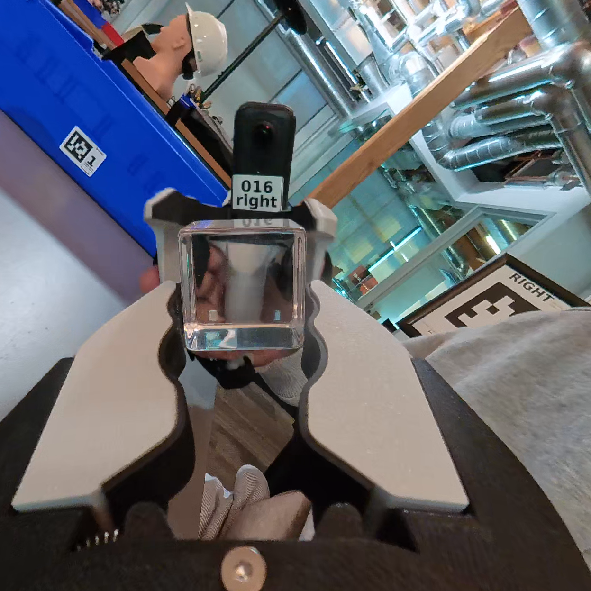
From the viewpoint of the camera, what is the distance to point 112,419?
0.232 feet

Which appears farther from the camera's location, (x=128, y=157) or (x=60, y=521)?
(x=128, y=157)

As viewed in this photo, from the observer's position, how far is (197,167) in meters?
0.578

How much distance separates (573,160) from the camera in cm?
267.7

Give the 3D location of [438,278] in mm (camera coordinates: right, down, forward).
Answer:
(1517, -171, 4488)

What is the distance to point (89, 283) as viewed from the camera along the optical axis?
0.893 ft

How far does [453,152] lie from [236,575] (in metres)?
4.498

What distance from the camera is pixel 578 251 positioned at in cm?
308.6

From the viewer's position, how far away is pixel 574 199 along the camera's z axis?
3.140 m

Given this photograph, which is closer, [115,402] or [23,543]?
[23,543]

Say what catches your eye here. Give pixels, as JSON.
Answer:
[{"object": "clear cube", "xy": [241, 289]}]

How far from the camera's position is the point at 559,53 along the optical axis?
7.421ft

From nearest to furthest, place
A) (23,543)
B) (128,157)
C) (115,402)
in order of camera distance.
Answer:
(23,543) < (115,402) < (128,157)

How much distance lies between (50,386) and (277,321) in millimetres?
66

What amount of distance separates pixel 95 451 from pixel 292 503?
26.8 cm

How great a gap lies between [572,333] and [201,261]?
0.998 ft

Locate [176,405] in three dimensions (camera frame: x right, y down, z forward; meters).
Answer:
(-0.025, 0.023, 0.075)

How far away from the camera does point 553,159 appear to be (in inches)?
127.95
